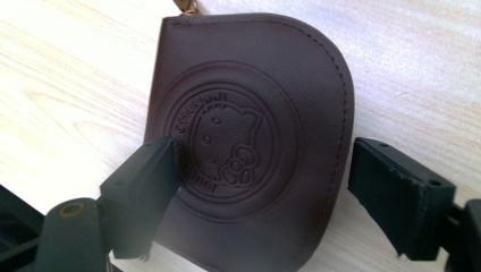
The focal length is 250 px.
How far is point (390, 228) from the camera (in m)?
0.077
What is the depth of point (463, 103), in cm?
9.7
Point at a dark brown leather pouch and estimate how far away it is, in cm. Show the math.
Position in the image: (251, 105)
Opposite edges: (175, 142), (349, 142)
Size in the image = 349 − 175 = 174 px
Actual size ≈ 6.8 cm
Distance from the camera = focal length × actual size / size in the image = 250 × 6.8 / 174 = 9.8 cm
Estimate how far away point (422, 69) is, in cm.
9.9
